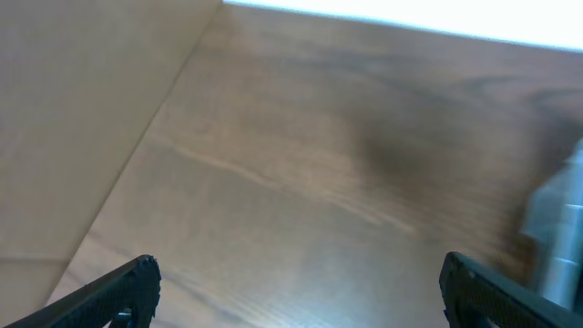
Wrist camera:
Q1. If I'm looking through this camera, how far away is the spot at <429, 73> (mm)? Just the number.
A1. 481

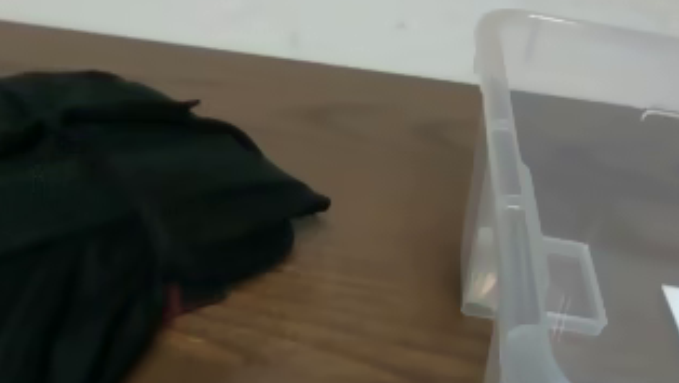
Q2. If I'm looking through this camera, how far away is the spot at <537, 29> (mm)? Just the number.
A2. 356

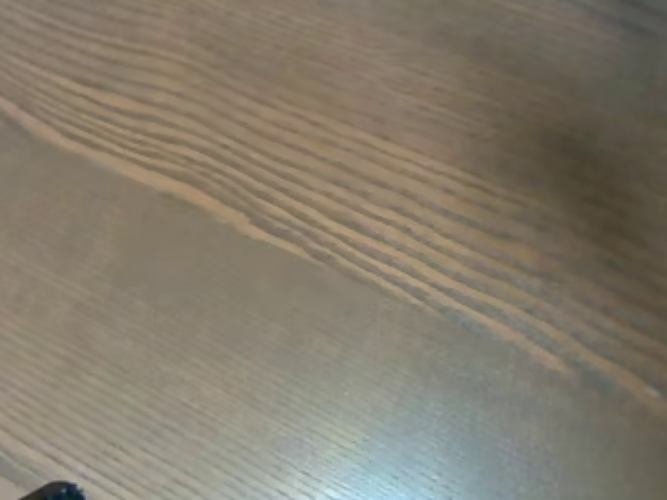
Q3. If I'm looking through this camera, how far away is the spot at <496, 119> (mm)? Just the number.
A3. 358

